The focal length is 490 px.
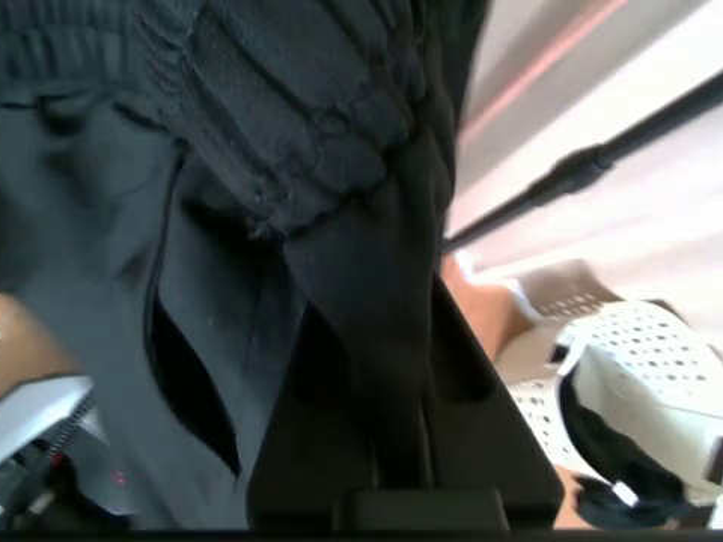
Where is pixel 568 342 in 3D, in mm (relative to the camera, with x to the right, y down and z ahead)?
(399, 138, 947)

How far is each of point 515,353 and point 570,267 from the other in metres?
0.246

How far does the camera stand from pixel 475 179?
0.851 meters

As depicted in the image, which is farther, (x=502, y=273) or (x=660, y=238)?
(x=502, y=273)

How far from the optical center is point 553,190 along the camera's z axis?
1.422ft

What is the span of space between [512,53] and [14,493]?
1.011 meters

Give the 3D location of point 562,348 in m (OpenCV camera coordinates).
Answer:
(0.391, 0.151, 0.956)

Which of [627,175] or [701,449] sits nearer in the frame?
[627,175]

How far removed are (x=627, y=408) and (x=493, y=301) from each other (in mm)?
403

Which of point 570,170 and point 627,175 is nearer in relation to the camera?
point 570,170

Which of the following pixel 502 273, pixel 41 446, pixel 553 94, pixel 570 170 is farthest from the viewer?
pixel 502 273

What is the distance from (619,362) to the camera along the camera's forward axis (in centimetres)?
121.2

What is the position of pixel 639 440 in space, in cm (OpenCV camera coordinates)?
(63.7, 38.9, 112.8)

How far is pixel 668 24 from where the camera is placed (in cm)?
45.1

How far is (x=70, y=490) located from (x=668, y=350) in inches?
47.54

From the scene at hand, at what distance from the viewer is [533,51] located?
0.629 meters

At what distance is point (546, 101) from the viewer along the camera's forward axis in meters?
0.630

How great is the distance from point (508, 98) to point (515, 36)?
0.082 meters

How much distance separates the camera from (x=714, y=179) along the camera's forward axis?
0.612m

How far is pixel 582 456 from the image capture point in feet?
3.074

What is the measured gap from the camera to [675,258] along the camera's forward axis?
0.802 m

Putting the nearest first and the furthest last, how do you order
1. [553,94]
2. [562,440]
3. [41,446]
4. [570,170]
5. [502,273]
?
[570,170], [553,94], [41,446], [562,440], [502,273]

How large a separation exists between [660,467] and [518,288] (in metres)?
0.481
